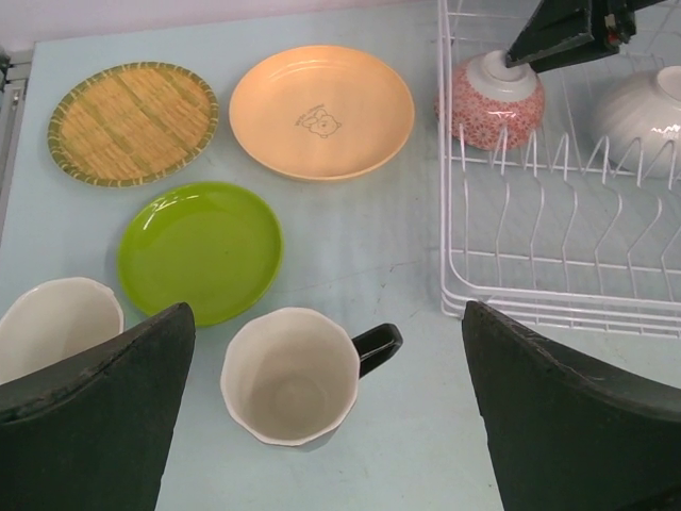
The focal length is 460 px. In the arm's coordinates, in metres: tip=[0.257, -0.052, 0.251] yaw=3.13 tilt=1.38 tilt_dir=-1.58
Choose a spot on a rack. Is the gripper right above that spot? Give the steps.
Rack: at (592, 247)
Where the gripper would land: (330, 427)
Gap right in the picture ≈ 0.258 m
Gap up in the picture ≈ 0.166 m
Picture right, in the arm's axes = (cos(yaw), sin(yaw)) = (cos(3.13), sin(3.13)) = (-1.000, 0.012)
Picture up, in the arm's axes = (-sin(yaw), cos(yaw)) = (-0.012, -1.000)
Move = gap right × picture right + gap up × picture up = 0.258 × (-1.000, 0.012) + 0.166 × (-0.012, -1.000) = (-0.260, -0.163) m
New position = tip + move = (0.257, -0.052) + (-0.260, -0.163) = (-0.003, -0.215) m
Distance to move = √((-0.260)² + (-0.163)²) = 0.307 m
Lined up (within 0.02 m)? 0.307 ≥ 0.02, so no
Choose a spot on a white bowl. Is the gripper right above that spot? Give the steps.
White bowl: at (661, 111)
Where the gripper would land: (330, 427)
Gap right in the picture ≈ 0.313 m
Gap up in the picture ≈ 0.269 m
Picture right, in the arm's axes = (cos(yaw), sin(yaw)) = (cos(3.13), sin(3.13)) = (-1.000, 0.012)
Picture up, in the arm's axes = (-sin(yaw), cos(yaw)) = (-0.012, -1.000)
Move = gap right × picture right + gap up × picture up = 0.313 × (-1.000, 0.012) + 0.269 × (-0.012, -1.000) = (-0.316, -0.265) m
New position = tip + move = (0.257, -0.052) + (-0.316, -0.265) = (-0.059, -0.317) m
Distance to move = √((-0.316)² + (-0.265)²) = 0.412 m
Lined up (within 0.02 m)? 0.412 ≥ 0.02, so no
